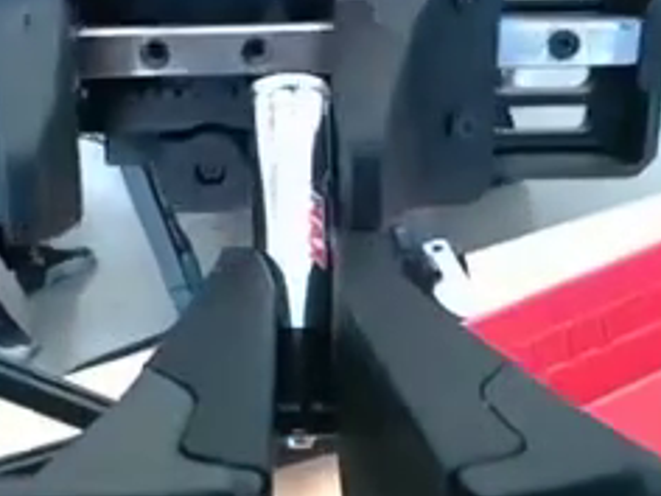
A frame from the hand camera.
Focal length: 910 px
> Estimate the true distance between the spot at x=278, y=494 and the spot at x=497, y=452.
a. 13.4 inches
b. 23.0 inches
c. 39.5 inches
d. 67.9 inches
b. 23.0 inches
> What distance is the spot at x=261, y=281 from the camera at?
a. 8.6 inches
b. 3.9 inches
b. 3.9 inches
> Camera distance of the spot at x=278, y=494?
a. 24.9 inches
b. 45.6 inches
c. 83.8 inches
a. 24.9 inches
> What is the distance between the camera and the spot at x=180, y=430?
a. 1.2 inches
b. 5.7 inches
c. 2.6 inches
c. 2.6 inches
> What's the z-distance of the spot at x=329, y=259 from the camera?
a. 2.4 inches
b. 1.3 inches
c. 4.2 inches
c. 4.2 inches
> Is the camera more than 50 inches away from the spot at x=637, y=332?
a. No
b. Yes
a. No
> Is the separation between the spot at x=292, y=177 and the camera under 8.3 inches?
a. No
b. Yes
b. Yes
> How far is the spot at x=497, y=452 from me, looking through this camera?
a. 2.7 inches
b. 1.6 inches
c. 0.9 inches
a. 2.7 inches
